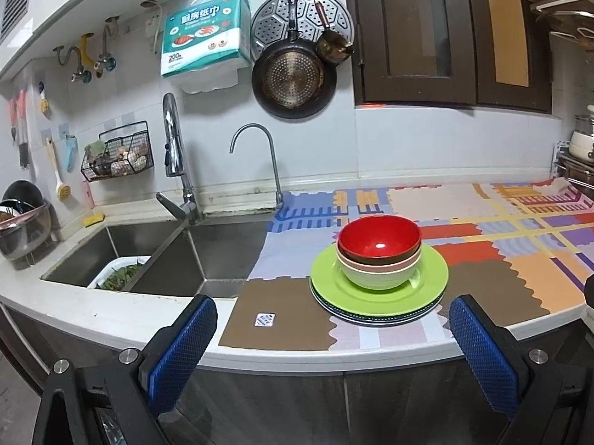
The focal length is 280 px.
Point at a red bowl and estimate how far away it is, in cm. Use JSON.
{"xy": [373, 238], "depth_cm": 42.7}
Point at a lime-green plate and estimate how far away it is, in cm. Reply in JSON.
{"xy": [429, 280], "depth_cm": 39.4}
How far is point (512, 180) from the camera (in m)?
0.782
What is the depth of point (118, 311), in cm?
37.2
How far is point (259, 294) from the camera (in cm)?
42.4
